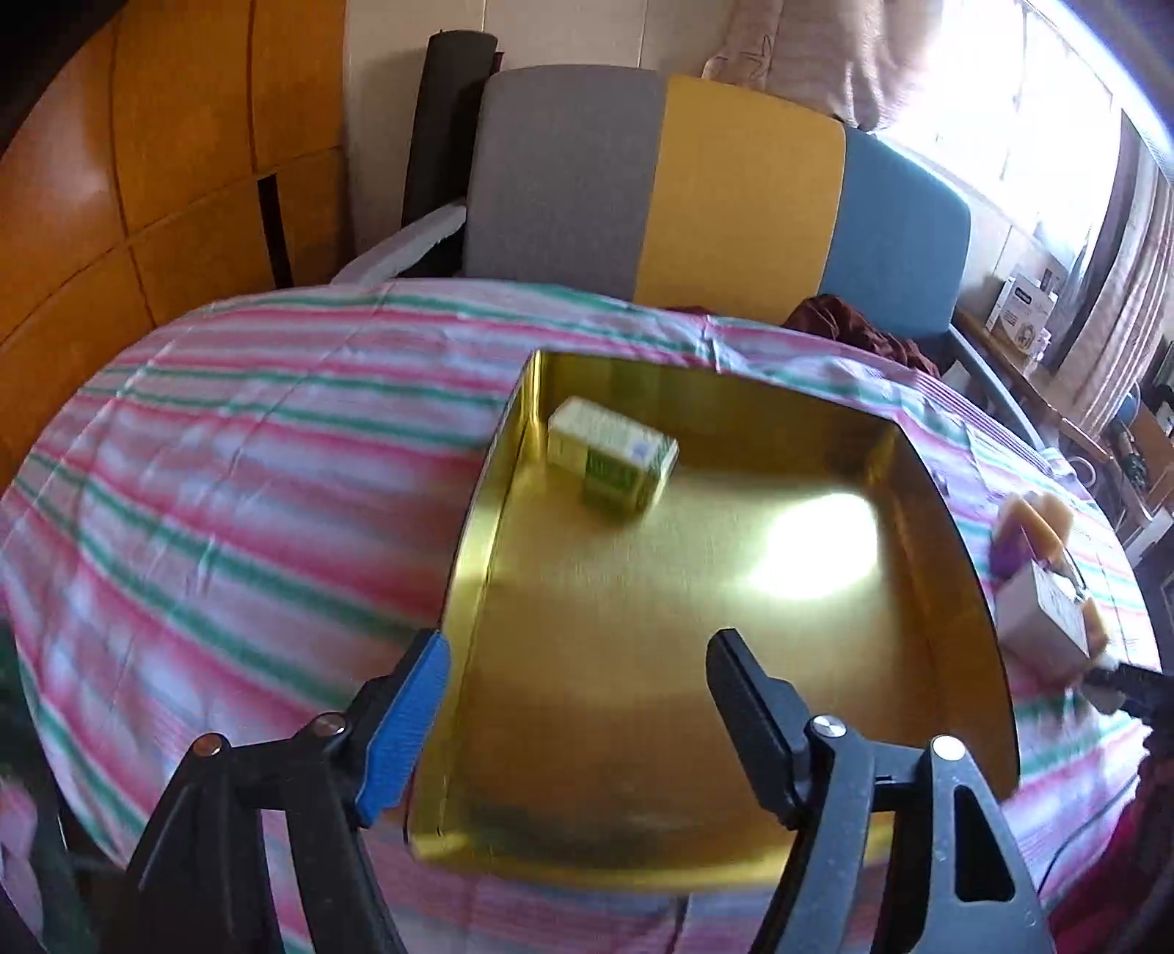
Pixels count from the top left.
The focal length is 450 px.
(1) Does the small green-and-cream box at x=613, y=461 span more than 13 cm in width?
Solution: No.
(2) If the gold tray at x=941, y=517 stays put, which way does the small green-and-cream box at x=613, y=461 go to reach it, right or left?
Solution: right
